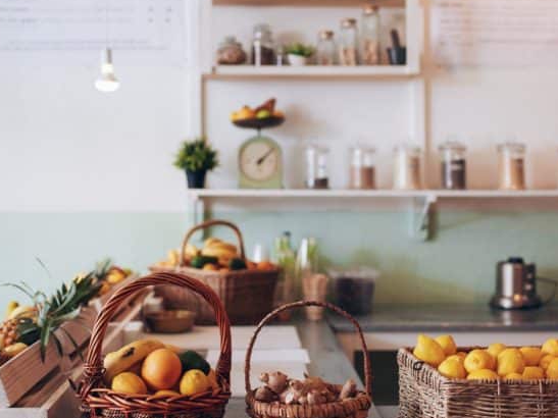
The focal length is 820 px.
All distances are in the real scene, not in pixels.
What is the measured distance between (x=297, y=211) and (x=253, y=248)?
26cm

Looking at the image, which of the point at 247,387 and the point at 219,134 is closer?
the point at 247,387

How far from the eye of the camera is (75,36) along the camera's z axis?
3676 millimetres

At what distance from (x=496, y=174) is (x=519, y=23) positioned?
2.29ft

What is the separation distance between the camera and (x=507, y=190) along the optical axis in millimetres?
3601

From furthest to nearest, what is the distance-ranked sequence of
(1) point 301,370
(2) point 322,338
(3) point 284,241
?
(3) point 284,241, (2) point 322,338, (1) point 301,370

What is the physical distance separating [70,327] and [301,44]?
6.46 ft

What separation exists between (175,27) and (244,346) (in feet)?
5.47

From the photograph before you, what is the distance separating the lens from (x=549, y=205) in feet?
12.6

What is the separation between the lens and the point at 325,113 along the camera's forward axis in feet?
12.4

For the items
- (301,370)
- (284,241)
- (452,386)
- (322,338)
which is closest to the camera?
(452,386)

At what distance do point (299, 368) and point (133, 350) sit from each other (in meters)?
0.81

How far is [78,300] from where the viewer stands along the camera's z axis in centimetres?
190

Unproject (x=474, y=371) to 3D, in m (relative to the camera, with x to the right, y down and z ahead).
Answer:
(0.37, 0.31, 1.58)

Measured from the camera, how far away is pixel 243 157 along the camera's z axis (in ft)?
11.9

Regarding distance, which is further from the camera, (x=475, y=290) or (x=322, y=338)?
(x=475, y=290)

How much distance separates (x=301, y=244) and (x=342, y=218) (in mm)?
230

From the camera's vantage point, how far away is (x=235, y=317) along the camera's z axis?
3154 millimetres

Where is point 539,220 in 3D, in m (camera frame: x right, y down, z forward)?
(1.20, 0.05, 3.86)

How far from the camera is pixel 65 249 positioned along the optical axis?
3.70 meters

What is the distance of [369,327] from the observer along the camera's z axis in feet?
10.7

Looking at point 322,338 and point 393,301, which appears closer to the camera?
point 322,338

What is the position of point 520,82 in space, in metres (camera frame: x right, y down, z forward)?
(1.11, -0.58, 3.83)
